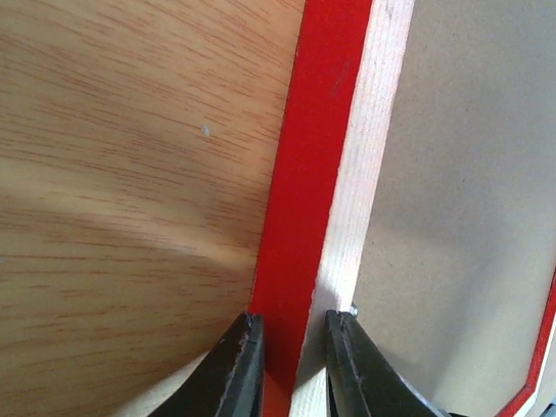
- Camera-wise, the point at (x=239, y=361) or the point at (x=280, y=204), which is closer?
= point at (x=239, y=361)
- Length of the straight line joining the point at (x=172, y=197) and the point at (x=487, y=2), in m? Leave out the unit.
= 0.132
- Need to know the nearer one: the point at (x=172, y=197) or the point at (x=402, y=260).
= point at (x=172, y=197)
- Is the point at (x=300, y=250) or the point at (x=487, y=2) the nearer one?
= point at (x=300, y=250)
